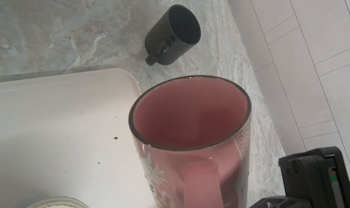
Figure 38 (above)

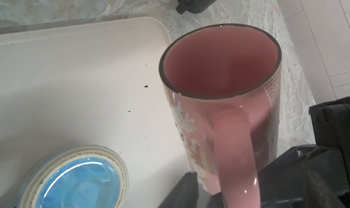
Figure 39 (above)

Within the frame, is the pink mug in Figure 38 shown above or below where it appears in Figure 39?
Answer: Below
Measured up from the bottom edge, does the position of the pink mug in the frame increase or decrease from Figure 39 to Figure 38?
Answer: Decrease
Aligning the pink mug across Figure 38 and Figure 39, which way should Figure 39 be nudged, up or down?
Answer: Down
